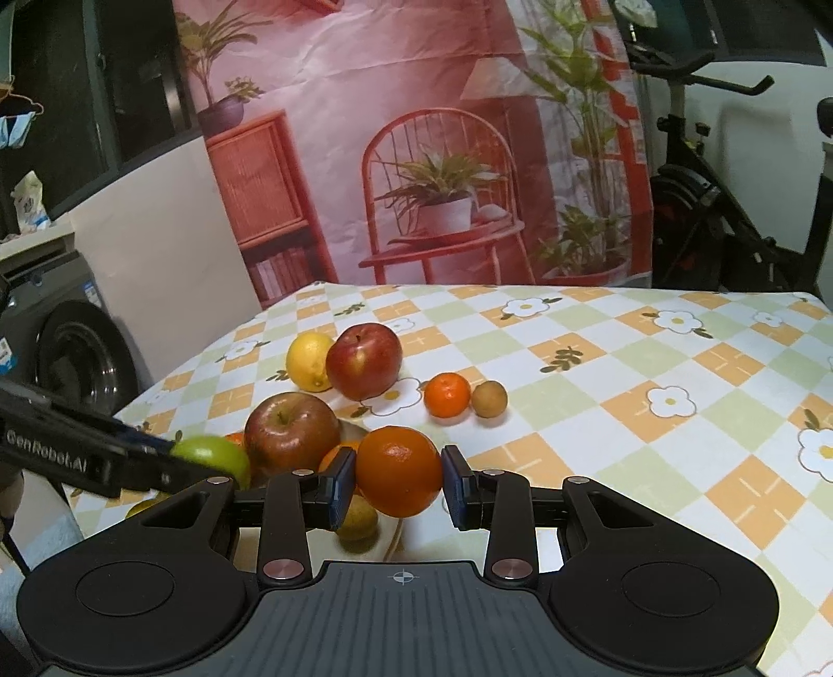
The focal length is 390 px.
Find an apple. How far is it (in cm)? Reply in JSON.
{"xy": [365, 358], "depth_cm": 31.6}
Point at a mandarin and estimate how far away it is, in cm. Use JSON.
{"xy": [397, 461], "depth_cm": 13.4}
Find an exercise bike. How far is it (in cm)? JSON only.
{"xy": [707, 243], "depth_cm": 89.4}
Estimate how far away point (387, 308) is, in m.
0.543
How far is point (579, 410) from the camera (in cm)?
26.3
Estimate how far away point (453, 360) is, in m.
0.373
